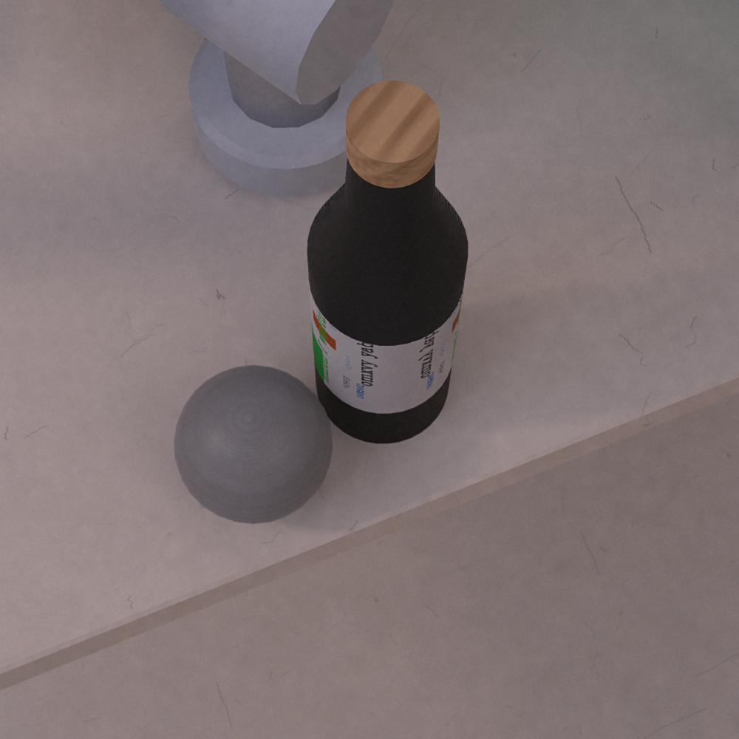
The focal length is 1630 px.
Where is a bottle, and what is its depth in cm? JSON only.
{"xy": [386, 273], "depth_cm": 57.7}
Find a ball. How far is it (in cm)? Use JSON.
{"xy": [253, 444], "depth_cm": 65.5}
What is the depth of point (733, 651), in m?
1.464
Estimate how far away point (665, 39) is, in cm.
80.2
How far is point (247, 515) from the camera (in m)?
0.671
